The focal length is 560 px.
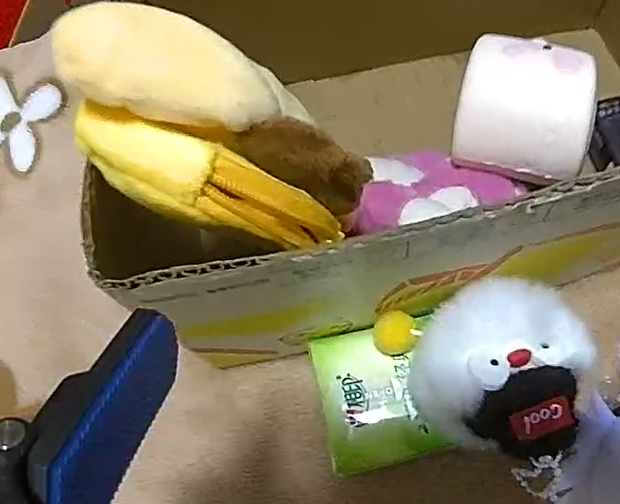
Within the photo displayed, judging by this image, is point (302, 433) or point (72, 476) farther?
point (302, 433)

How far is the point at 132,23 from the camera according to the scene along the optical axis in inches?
4.34

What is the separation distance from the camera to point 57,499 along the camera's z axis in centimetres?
6.9

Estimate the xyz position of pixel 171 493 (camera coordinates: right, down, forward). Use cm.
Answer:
(-6.0, 10.2, 21.4)

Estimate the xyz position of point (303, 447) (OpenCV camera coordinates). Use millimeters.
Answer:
(-5, 79, 215)

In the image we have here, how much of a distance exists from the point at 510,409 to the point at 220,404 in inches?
4.83

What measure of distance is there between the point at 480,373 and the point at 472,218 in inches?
2.09

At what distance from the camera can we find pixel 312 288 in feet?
0.508

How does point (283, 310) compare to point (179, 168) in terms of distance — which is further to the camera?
point (283, 310)

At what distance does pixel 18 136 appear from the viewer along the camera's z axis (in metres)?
0.307

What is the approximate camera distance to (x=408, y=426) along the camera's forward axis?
18.7 cm

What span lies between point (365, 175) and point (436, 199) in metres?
0.064

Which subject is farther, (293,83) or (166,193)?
(293,83)

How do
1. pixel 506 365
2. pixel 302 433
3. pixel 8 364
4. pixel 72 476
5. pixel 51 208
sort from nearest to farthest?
pixel 72 476, pixel 506 365, pixel 302 433, pixel 8 364, pixel 51 208

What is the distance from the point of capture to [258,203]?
12.4cm

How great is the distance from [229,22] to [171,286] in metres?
0.147

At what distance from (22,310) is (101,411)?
207 mm

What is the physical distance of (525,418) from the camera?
151 mm

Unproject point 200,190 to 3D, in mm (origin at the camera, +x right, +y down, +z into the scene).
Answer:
(-24, -13, 118)

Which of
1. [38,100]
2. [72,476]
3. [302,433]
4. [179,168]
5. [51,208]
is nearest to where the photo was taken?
[72,476]

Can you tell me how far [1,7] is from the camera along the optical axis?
648mm

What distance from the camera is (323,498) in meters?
0.206

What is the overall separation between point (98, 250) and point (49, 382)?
138mm
